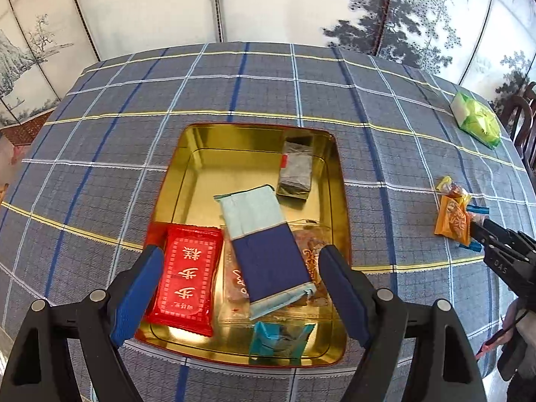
[request] For a narrow frame that holds only half the photo, right or left, which half should go in so the part of the gold tin at pixel x=183, y=171 is excluded?
[reply] Right
[request] Reading across the image the way English is read, which one comes earlier, the red packet at pixel x=186, y=280 or the small teal packet at pixel x=277, y=336?
[reply] The red packet
[request] Would a coin placed midway between the small teal packet at pixel x=277, y=336 and the red packet at pixel x=186, y=280 be on the left of the red packet at pixel x=186, y=280 in the photo?
[reply] No
